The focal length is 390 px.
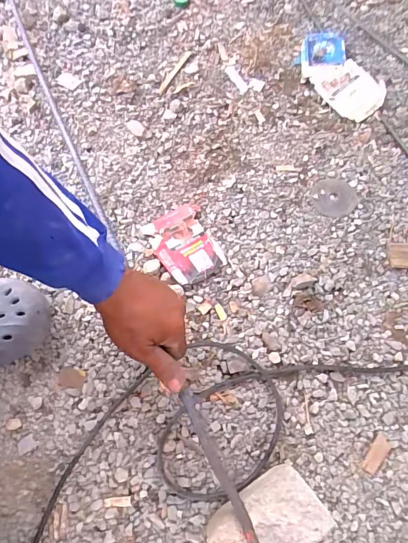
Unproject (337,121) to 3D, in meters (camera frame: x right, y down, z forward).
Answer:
(0.224, -0.253, 0.647)

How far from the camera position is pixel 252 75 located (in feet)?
2.223

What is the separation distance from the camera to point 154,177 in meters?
0.586

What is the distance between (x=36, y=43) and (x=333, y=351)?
69.8cm

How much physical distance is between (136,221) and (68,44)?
0.375 metres

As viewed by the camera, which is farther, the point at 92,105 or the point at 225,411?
the point at 92,105

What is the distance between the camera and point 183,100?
2.115 feet

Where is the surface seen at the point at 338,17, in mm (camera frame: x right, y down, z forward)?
(257, -488, 735)

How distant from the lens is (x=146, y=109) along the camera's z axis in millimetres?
640

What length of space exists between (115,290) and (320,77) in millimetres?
551

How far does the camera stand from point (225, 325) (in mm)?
507

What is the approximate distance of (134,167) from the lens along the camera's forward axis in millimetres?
591

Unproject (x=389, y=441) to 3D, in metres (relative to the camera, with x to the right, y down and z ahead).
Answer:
(0.217, 0.199, 0.454)

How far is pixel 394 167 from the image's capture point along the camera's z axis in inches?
23.64

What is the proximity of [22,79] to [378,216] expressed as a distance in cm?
60.1

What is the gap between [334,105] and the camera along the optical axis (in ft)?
2.156

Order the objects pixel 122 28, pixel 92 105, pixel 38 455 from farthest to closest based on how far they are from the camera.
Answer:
pixel 122 28
pixel 92 105
pixel 38 455

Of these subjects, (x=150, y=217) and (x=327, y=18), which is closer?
(x=150, y=217)

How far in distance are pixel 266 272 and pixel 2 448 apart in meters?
0.389

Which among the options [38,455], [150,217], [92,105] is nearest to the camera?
[38,455]

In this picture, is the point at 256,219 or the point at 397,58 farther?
the point at 397,58

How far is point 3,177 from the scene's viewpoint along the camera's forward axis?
0.280 meters

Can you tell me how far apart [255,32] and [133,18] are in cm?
22.8
